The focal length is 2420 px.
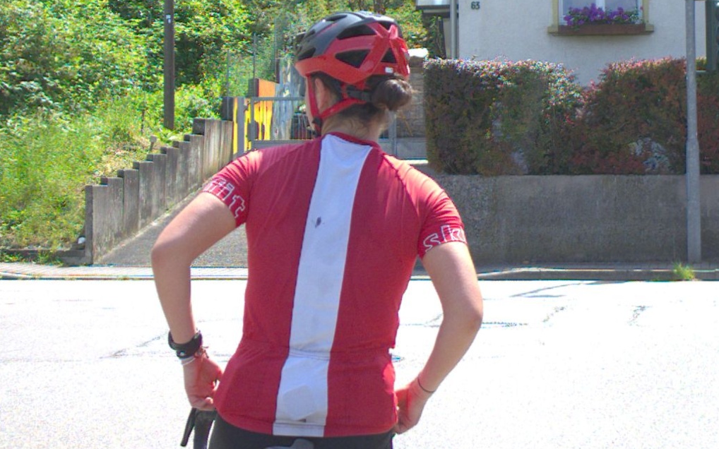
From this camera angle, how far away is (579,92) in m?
29.6

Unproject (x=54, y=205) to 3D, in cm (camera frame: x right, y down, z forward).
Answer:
(-396, -25, 3147)

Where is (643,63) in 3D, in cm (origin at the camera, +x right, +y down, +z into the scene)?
(346, -195, 2943)

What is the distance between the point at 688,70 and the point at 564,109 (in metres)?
1.57

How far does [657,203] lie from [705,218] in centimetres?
60

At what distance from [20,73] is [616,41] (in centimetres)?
864

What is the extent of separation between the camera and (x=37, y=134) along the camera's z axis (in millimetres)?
33553

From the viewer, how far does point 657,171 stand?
29.6 metres

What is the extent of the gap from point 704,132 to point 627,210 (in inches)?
52.7

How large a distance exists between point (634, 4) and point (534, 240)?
9.86 meters

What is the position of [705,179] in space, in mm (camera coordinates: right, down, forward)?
(4215, -541, 29466)

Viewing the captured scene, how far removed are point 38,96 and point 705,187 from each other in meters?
11.1

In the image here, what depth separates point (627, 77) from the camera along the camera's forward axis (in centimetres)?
2944

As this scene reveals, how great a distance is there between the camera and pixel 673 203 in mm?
29540

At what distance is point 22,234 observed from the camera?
30.9m

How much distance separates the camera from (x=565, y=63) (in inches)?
1163

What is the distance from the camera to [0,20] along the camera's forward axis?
35.3 meters

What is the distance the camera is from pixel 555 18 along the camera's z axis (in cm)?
3491
